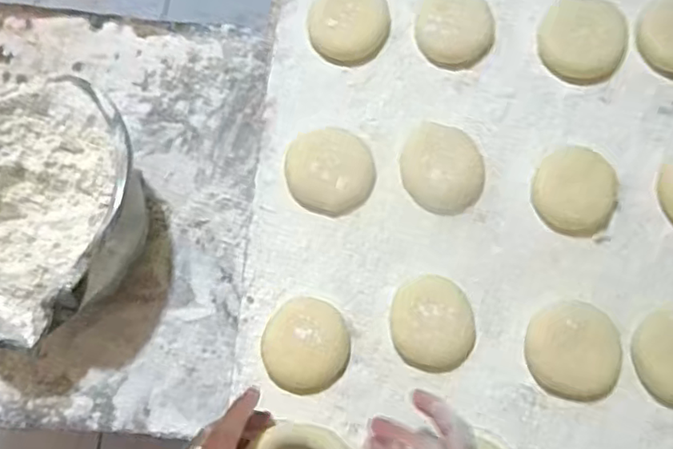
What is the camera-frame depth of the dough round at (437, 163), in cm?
48.2
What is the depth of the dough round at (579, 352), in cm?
45.0
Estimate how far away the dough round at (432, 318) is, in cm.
46.1
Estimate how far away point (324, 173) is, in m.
0.474
